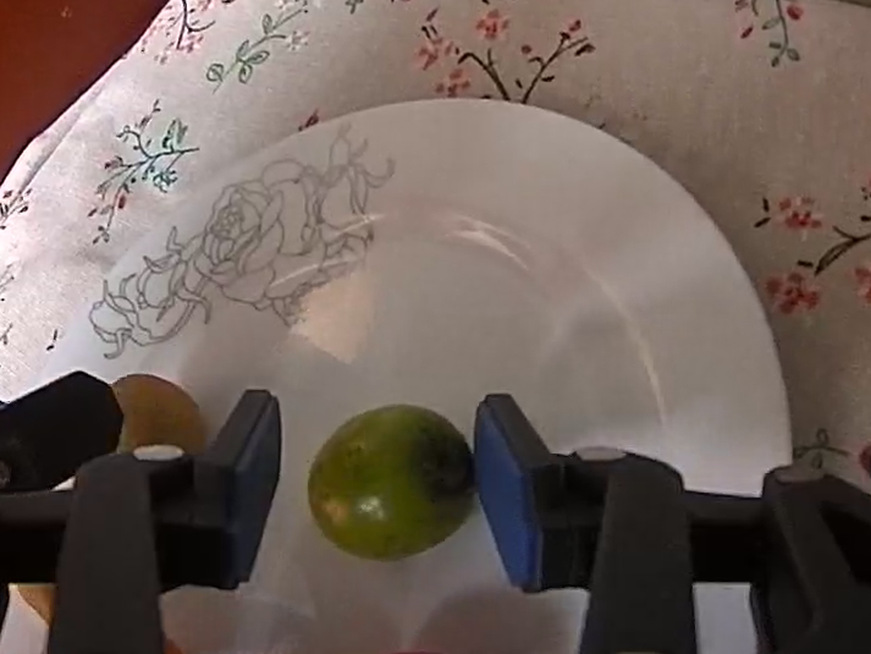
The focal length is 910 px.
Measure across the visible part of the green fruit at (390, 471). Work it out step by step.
True size ≈ 2.9 cm
Opposite edges: (390, 406), (390, 559)
Apparent size = 559 - 406 = 153 px
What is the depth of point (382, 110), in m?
0.241
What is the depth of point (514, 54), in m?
0.237
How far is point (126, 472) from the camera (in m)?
0.091
